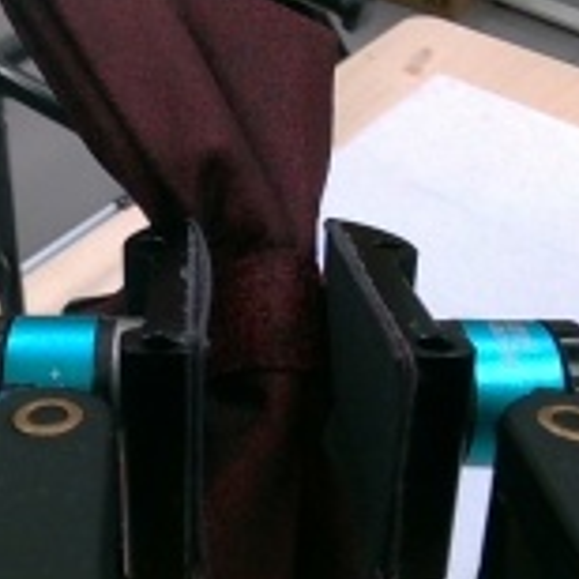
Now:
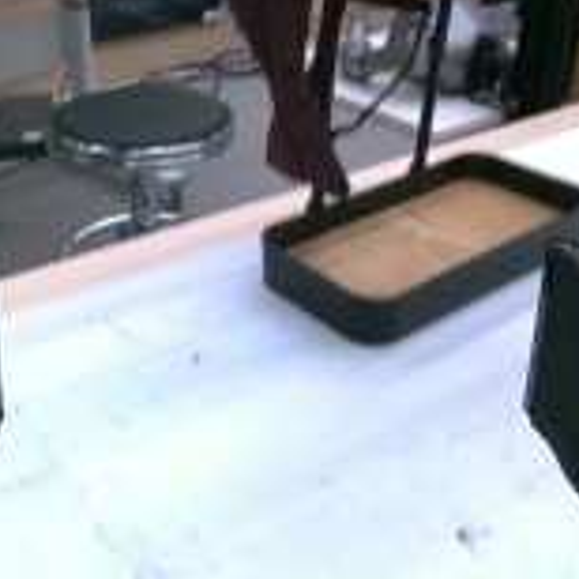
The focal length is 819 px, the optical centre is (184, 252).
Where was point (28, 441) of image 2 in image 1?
out of view
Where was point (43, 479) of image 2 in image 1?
out of view
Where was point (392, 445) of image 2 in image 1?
out of view
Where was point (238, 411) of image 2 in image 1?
out of view
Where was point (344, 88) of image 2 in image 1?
out of view
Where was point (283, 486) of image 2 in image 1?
out of view
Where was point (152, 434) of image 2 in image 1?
out of view
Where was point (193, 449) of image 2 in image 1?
out of view
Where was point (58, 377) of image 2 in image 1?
out of view
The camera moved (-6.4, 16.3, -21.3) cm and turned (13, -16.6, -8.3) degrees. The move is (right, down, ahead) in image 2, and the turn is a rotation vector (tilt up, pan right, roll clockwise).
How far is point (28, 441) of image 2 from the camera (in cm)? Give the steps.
In image 1: out of view, so can't triangulate
Depth ≈ 36.8 cm
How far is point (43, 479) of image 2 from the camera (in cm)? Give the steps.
In image 1: out of view, so can't triangulate
Depth ≈ 34.7 cm
